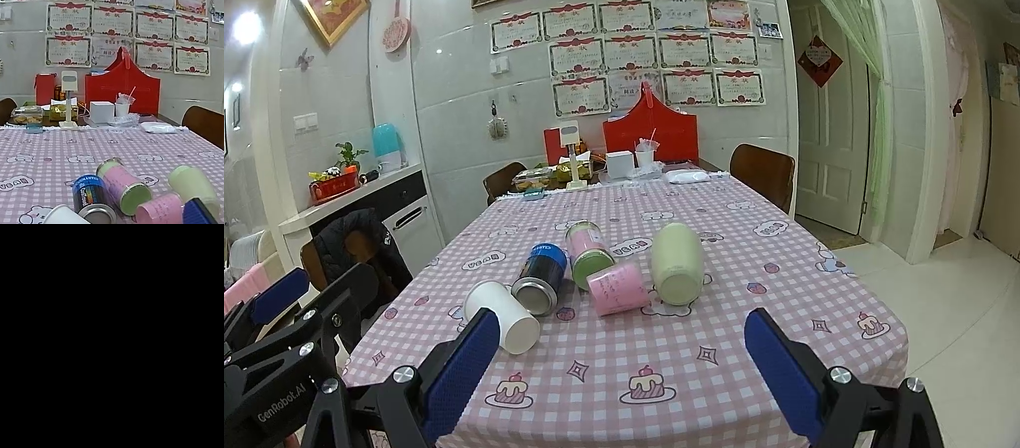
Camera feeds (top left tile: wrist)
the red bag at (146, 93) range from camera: 4.6 ft.
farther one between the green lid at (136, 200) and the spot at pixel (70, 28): The spot at pixel (70, 28).
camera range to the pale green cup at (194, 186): 1.4 ft.
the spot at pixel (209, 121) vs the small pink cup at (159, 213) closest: The small pink cup at (159, 213).
